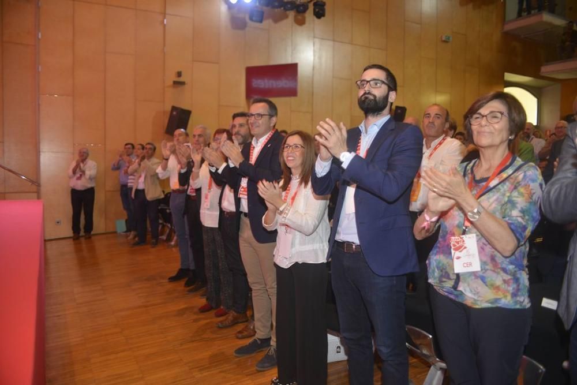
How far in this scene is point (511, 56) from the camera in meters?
12.6

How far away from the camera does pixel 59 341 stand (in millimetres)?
3232

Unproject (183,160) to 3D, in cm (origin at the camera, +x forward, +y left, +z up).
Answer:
(429, 104, 32)

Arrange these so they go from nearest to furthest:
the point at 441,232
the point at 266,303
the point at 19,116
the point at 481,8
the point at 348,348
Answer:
1. the point at 441,232
2. the point at 348,348
3. the point at 266,303
4. the point at 19,116
5. the point at 481,8

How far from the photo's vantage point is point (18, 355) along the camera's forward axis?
2.79ft

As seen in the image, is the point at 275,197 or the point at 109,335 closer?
the point at 275,197

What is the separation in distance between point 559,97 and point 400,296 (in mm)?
14592

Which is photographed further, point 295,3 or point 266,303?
point 295,3

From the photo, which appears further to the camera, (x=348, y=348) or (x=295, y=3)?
(x=295, y=3)

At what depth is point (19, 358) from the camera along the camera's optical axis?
0.84 m

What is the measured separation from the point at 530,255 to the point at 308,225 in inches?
75.4

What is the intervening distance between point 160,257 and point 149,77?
3.83m

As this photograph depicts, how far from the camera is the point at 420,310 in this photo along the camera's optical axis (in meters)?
2.29

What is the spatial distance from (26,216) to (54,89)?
6.02 m

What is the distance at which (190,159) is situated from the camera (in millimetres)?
4469

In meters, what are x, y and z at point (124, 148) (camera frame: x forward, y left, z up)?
(7.89, 2.98, 0.81)

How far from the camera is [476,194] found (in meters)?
1.61

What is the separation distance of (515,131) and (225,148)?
174 cm

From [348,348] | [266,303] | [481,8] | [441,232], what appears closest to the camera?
[441,232]

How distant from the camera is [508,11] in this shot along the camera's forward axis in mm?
12398

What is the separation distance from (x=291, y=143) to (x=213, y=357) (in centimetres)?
160

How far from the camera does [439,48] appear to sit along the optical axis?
11336 millimetres

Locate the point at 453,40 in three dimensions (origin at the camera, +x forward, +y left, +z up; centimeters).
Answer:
(1157, -438, 403)
